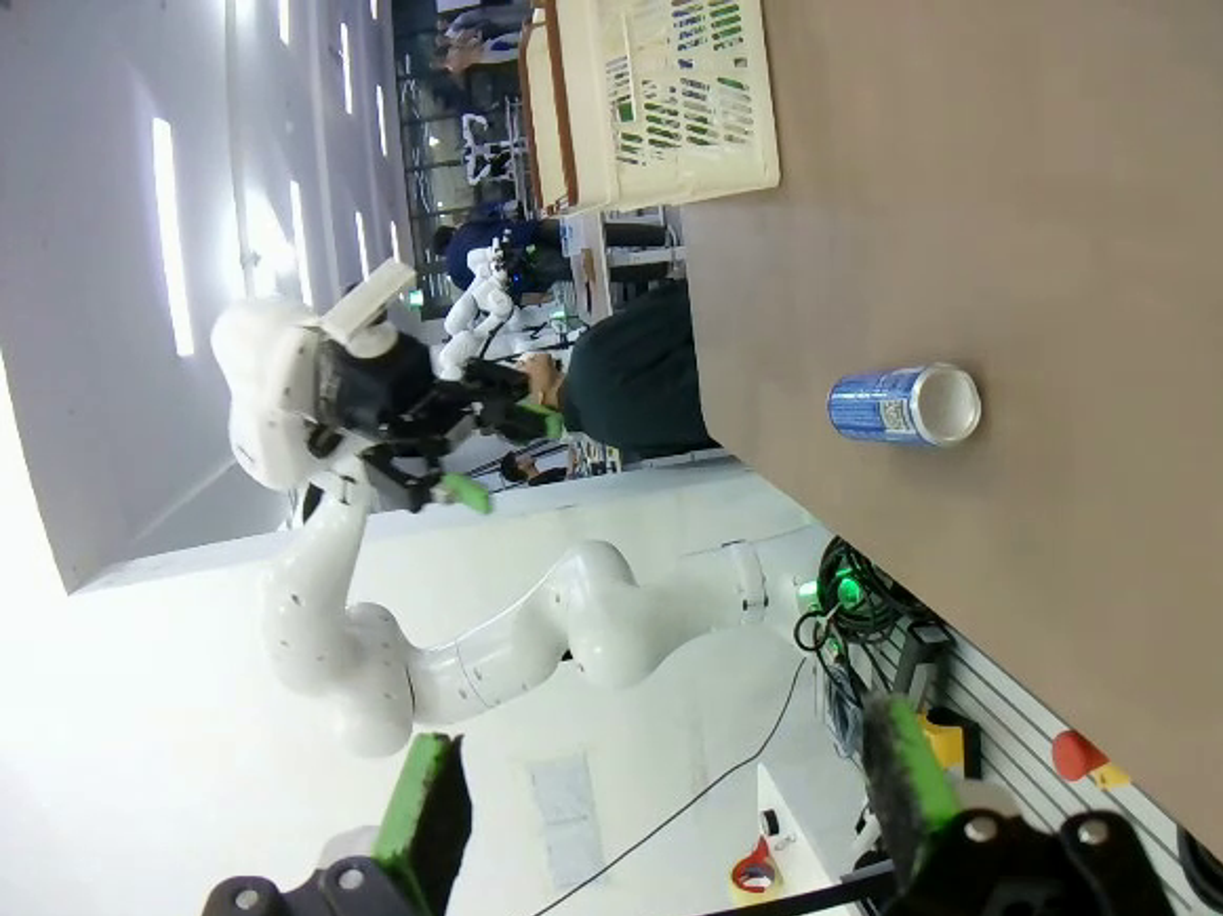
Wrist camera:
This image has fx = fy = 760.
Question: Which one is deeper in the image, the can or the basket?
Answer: The basket is farther.

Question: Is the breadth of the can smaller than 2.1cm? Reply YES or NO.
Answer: NO

